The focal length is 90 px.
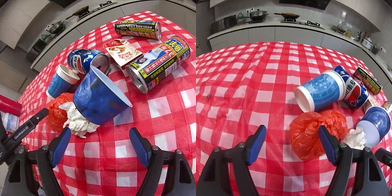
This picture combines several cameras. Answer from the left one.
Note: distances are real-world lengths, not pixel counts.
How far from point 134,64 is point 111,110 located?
70 mm

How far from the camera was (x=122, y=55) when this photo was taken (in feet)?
0.530

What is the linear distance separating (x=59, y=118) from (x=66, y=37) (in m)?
1.550

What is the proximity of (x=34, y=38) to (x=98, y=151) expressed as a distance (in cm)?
244.2

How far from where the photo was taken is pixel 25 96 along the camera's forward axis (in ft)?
1.895

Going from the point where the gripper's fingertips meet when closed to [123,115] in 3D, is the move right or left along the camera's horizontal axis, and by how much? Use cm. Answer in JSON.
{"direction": "right", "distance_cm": 3.8}

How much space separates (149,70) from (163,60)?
0.097 feet

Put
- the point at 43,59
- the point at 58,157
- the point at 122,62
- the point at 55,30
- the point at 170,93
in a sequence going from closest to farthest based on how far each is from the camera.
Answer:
the point at 58,157 < the point at 170,93 < the point at 122,62 < the point at 55,30 < the point at 43,59

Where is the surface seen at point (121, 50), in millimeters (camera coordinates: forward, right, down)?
(176, 49, -101)

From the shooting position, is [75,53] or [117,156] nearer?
[117,156]

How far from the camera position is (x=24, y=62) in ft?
5.045

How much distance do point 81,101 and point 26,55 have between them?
8.343ft

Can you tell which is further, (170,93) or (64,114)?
(64,114)

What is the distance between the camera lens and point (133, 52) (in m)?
0.152

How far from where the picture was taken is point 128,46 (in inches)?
6.91

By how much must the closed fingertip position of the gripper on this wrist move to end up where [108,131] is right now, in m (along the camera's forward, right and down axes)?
(0.021, 0.014, 0.011)

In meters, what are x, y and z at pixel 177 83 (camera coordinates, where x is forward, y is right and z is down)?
(0.114, 0.135, -0.028)

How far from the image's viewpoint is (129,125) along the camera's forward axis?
5.26 inches

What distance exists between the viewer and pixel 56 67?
15.29 inches

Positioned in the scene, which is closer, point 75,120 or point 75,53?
point 75,120

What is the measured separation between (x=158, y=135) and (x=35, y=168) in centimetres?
38.9

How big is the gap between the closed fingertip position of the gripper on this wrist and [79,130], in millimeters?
38

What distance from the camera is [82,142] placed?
163 mm

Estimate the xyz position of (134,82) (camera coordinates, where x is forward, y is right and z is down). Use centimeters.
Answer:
(14.1, 5.9, -2.5)

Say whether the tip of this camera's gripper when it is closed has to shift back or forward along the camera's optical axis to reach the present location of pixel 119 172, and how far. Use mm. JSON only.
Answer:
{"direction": "back", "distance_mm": 20}

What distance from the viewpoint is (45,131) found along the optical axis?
0.769ft

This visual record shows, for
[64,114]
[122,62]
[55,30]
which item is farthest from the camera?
[55,30]
